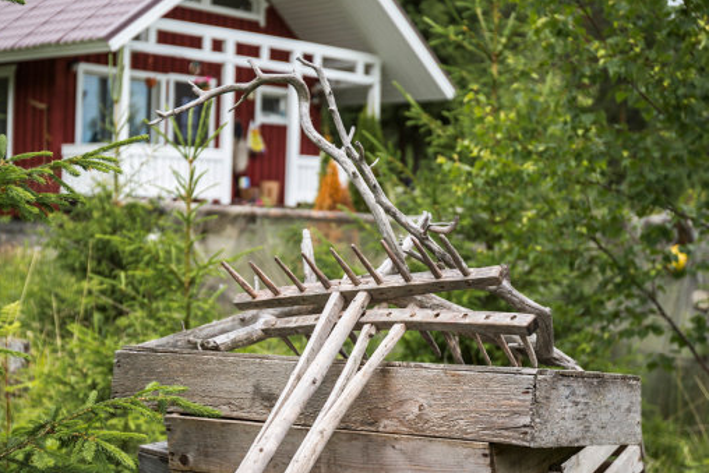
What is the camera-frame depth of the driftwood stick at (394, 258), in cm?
248.0
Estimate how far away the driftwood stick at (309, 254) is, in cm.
289.1
